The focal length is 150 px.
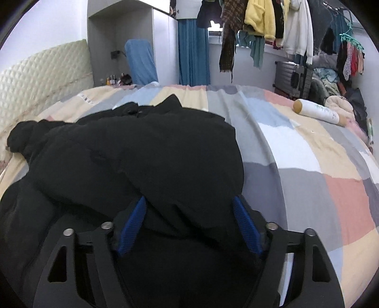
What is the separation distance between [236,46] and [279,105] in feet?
5.002

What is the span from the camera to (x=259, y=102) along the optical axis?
1.658 feet

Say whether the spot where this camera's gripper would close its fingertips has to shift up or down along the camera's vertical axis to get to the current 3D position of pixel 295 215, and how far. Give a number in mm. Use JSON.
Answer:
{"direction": "down", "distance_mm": 50}

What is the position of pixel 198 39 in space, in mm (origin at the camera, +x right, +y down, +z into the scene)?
(128, -1503, 1399)

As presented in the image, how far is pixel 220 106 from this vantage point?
0.459 metres

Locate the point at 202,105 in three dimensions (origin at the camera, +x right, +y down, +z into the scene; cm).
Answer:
(4.9, -17.7, 47.2)

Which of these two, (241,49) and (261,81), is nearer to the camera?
(241,49)

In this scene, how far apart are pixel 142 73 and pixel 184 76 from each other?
0.988 metres

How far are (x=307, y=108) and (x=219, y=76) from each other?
160.2cm

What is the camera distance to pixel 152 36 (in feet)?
2.977

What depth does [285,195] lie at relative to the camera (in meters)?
0.194

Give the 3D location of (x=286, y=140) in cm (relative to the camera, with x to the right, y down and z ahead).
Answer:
(25.0, -4.5, 30.9)

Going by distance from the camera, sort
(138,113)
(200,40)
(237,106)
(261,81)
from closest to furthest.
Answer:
(138,113) < (237,106) < (200,40) < (261,81)

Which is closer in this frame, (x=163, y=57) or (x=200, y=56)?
(x=163, y=57)

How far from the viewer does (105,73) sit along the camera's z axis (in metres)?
1.012

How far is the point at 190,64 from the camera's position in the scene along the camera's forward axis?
5.300ft

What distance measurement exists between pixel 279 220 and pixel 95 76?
1.408 m

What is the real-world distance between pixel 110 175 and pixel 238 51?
2.063 metres

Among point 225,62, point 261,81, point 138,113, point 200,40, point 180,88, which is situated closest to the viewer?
point 138,113

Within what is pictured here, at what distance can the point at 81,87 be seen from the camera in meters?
0.782

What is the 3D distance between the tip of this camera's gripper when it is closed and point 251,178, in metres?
0.144

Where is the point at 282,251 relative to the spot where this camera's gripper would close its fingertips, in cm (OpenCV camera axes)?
(4.5, 0.9, -8.0)

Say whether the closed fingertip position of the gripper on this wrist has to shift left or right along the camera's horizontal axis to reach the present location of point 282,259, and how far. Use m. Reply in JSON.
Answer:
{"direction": "right", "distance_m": 0.043}

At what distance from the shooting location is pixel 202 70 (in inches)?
65.97

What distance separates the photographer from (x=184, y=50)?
1511mm

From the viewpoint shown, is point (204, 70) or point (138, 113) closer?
point (138, 113)

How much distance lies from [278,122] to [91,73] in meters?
1.278
